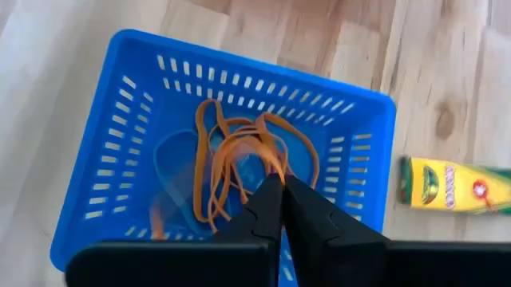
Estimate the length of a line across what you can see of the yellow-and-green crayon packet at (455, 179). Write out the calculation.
Real span ≈ 3.7 cm
Edge pixels: (454, 210), (457, 163)
Span in pixels = √((457 - 454)² + (210 - 163)²) = 47 px
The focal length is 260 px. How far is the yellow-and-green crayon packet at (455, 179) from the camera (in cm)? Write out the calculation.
Distance = focal length × real span / span in pixels = 260 × 3.7 / 47 = 20.5 cm
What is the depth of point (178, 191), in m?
0.169
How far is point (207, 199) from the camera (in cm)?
17.1
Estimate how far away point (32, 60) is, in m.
0.165
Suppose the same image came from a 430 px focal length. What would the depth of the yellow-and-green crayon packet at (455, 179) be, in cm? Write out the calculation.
Distance = focal length × real span / span in pixels = 430 × 3.7 / 47 = 33.9 cm
